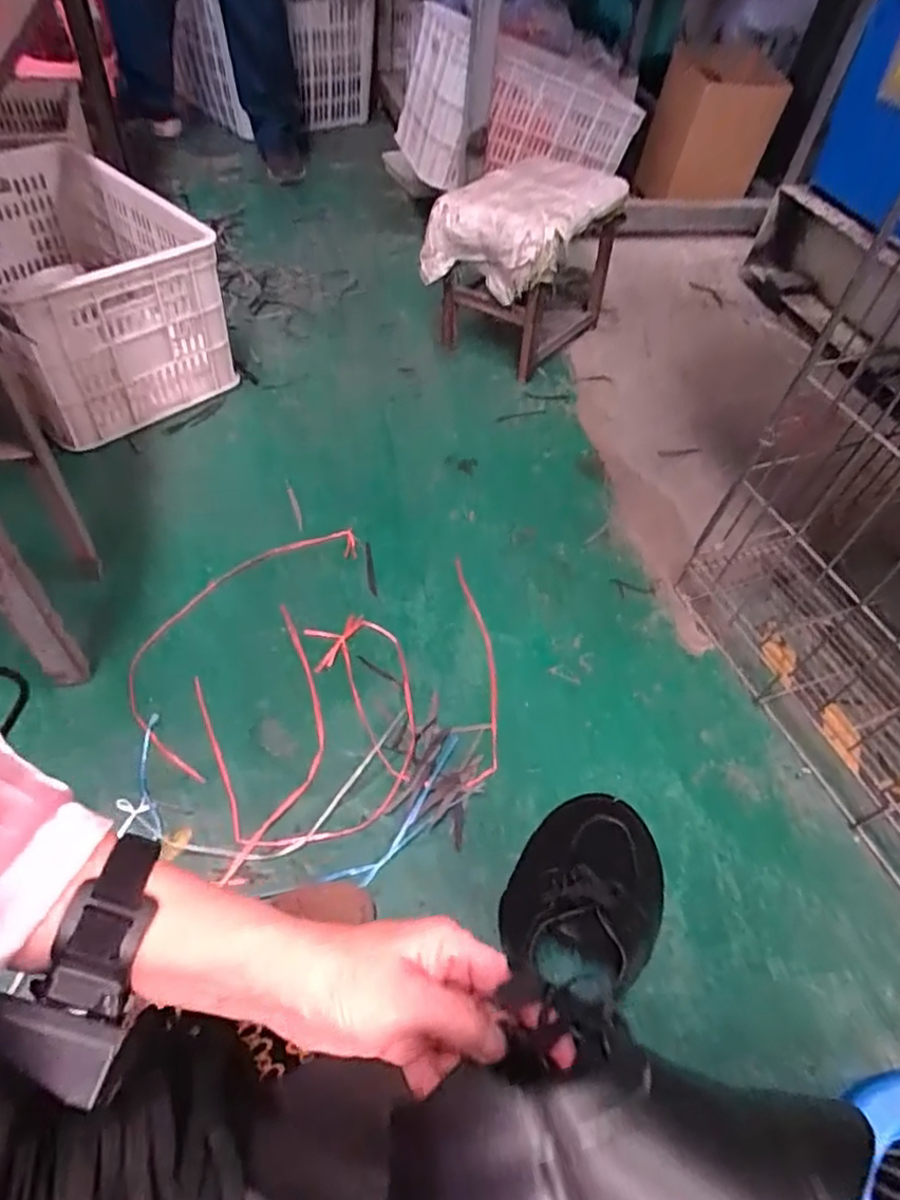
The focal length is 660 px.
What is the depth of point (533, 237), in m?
1.198
